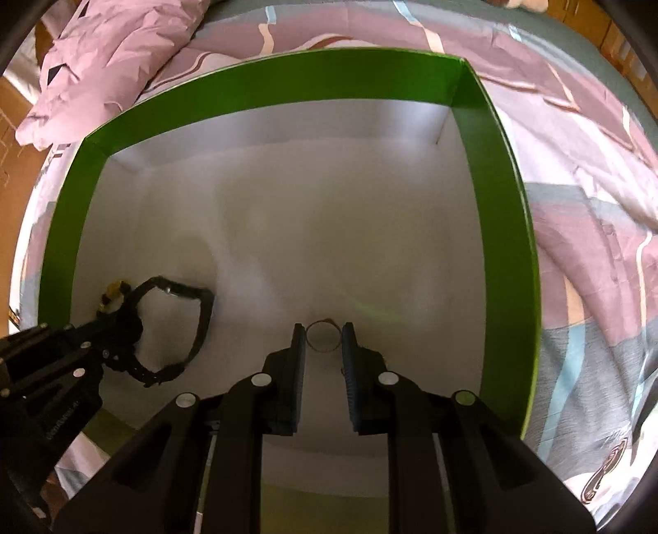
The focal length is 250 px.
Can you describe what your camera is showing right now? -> I'm looking down into a white-bottomed box or tray with a green rim, resting on patterned fabric in pink, grey and white. Inside are a thin metal ring near the tips of my black gripper and a dark, band-like loop off to the left. Some plain pink fabric is bunched up at the top left.
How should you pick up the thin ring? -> Pinch it gently so it doesn't bend or slip.
The surface at 403,99 nearer to the lens than the point at 197,324? Write 1 for yes and 0 for no. -> 1
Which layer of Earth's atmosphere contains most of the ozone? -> The stratosphere
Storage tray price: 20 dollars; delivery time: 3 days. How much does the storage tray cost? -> 20 dollars
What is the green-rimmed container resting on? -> Patterned pink, grey and white fabric
